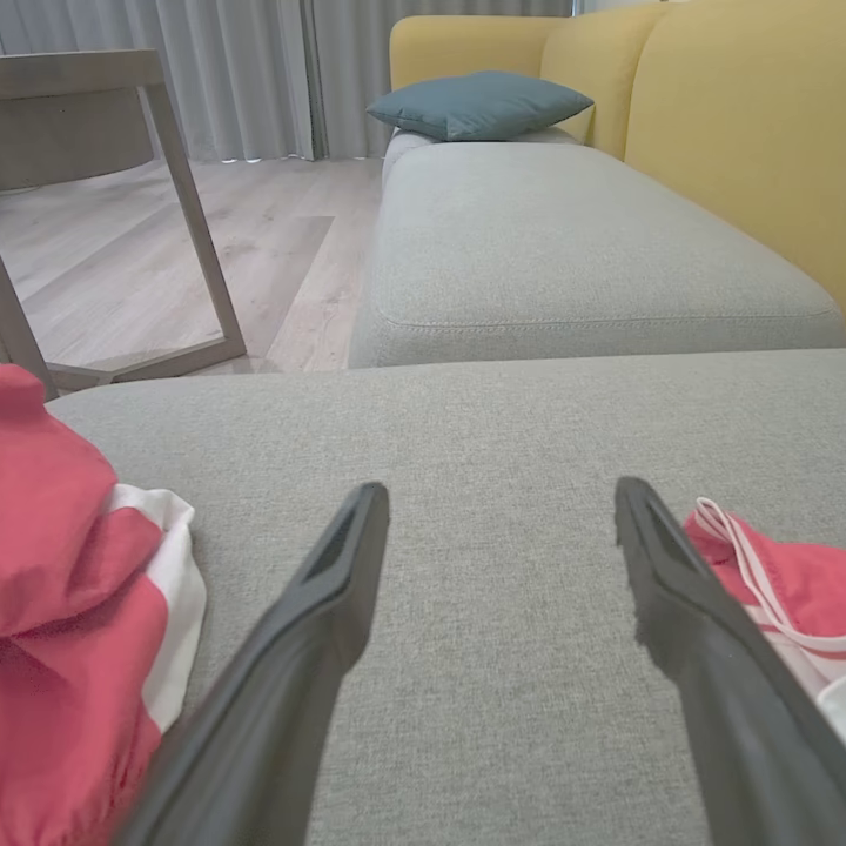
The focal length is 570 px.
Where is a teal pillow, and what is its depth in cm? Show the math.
Pixel: (491, 103)
Endpoints: (370, 106), (589, 106)
Apparent size = 589 − 370 = 219 px
Physical size ≈ 63.3 cm
Depth = focal length × physical size / apparent size = 570 × 63.3 / 219 = 164.8 cm
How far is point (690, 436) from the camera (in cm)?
32.5
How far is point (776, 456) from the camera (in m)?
0.308
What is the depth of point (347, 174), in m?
2.982
